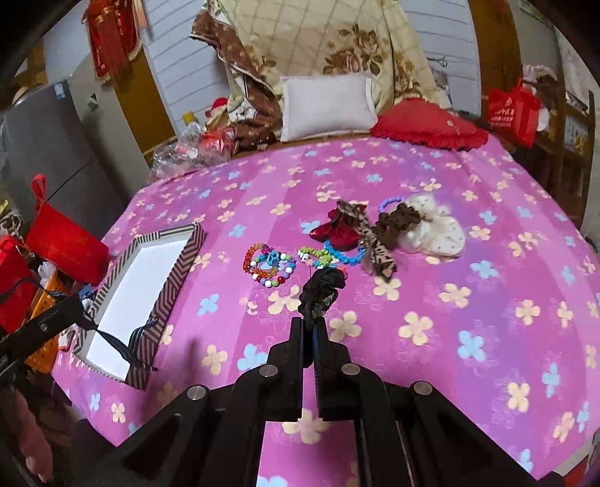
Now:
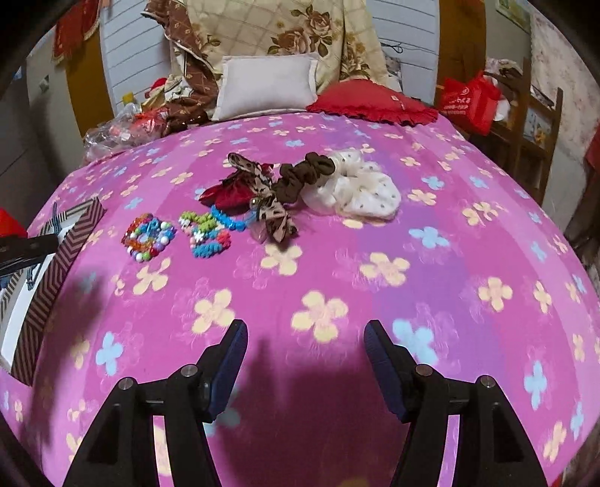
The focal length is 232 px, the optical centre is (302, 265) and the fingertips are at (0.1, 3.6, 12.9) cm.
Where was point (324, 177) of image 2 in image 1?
[413, 225]
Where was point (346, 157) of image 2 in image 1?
[424, 201]
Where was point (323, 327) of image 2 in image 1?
[418, 335]
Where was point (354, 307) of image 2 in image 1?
[436, 322]
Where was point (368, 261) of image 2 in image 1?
[444, 290]
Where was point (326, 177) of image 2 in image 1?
[414, 225]
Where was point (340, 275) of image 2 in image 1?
[427, 300]
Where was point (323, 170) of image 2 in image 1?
[413, 220]
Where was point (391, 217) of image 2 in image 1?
[459, 254]
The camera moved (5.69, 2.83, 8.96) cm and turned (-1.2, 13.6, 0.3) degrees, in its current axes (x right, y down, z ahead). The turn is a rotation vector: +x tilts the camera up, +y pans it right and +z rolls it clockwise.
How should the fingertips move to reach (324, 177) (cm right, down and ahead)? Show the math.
Match in image 1: (413, 225)
Lens distortion: small
With the camera's turn undone = (413, 225) rotated by (1.2, -13.6, -0.3) degrees = (351, 223)
Parallax in y = 223 - 177 = 46 px
Pixels from centre = 223 - 265 = -42 px
Depth = (focal length · move down - pixels from centre · move ahead) / parallax = (232 · 2.83 - (-42) · 8.96) / 46 = (656.56 - (-376.32)) / 46 = 1032.88 / 46 = 22.5 cm
Right of the camera ≈ 2.2 cm
Down from the camera ≈ -9.1 cm
Offset = (right, down, depth) - fingertips = (2.2, -9.1, 22.5) - (0.1, 3.6, 12.9) = (2.1, -12.7, 9.6) cm
Between the fingers? no
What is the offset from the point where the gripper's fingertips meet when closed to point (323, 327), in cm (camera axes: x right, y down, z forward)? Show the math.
Match in image 1: (418, 335)
Lens distortion: too large to triangulate
Depth by eye ≈ 15.9 cm
Right of the camera ≈ 1.5 cm
Down from the camera ≈ 4.4 cm
Offset = (right, down, depth) - fingertips = (1.5, 4.4, 15.9) - (0.1, 3.6, 12.9) = (1.4, 0.8, 3.0) cm
Between the fingers? no
